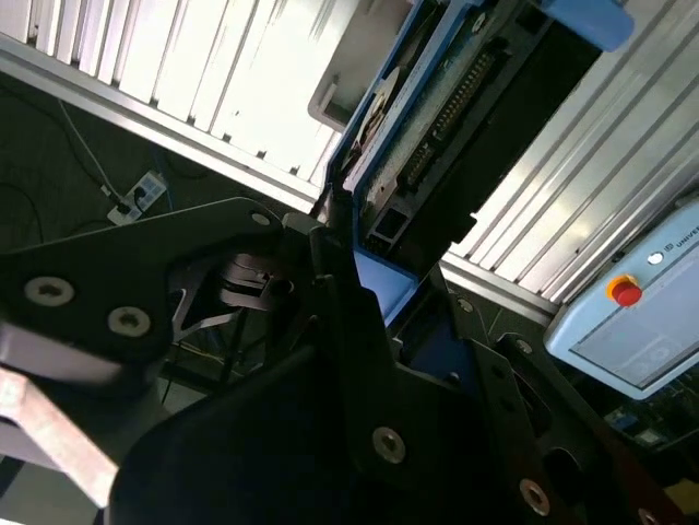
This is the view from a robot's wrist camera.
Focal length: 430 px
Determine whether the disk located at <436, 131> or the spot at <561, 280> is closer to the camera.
The disk located at <436, 131>.
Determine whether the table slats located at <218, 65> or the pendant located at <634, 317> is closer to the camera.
The table slats.
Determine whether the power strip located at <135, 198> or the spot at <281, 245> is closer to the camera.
The spot at <281, 245>.
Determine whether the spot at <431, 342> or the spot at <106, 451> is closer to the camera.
The spot at <106, 451>.
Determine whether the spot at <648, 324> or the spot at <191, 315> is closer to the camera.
The spot at <191, 315>.
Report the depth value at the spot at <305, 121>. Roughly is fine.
46 cm.
